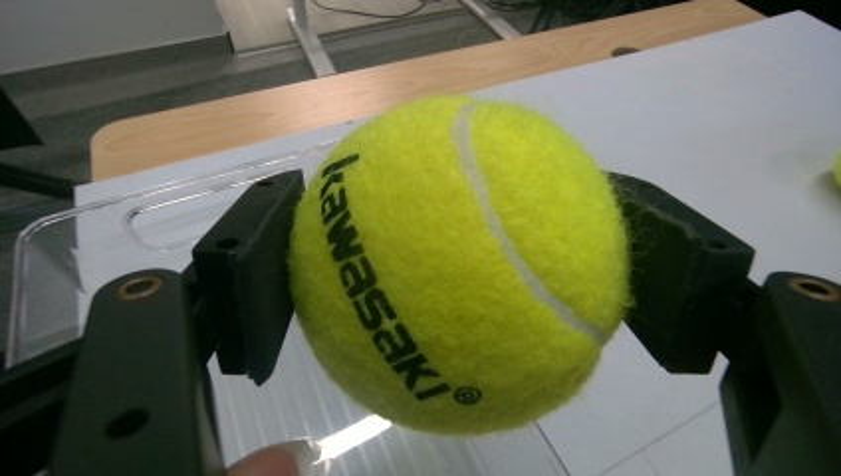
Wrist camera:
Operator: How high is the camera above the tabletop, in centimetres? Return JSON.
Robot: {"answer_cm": 22.9}
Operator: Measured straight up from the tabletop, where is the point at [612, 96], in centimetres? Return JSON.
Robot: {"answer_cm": 0.0}
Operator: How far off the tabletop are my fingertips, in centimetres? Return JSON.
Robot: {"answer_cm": 14.7}
